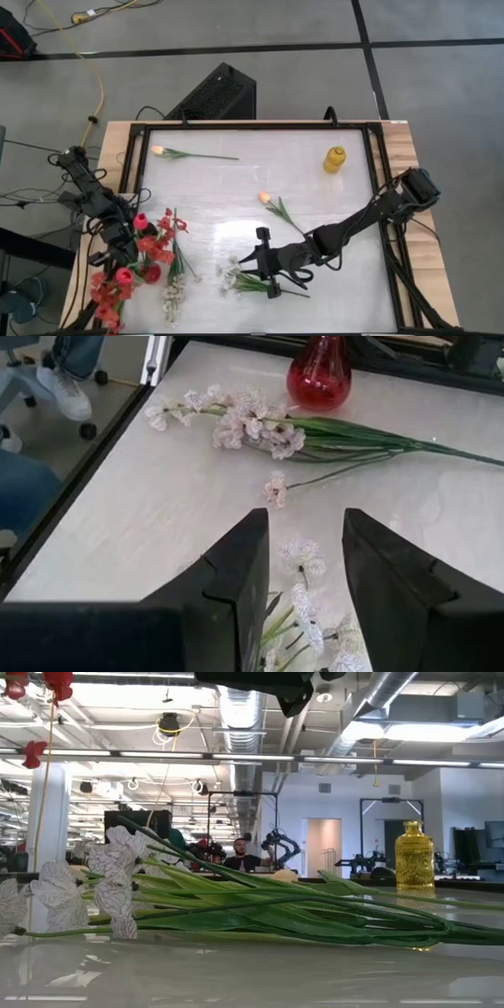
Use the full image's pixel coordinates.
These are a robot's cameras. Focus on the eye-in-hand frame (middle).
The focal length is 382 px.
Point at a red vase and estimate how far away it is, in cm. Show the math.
Pixel: (319, 371)
Edge pixels: (298, 356), (350, 368)
Size in the image = √((350 − 298)² + (368 − 356)²) = 53 px
Actual size ≈ 5.5 cm
Distance = focal length × actual size ÷ size in the image = 382 × 5.5 ÷ 53 = 39.6 cm
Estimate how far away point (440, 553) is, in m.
0.29
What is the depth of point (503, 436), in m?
0.41
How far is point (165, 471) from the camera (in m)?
0.33
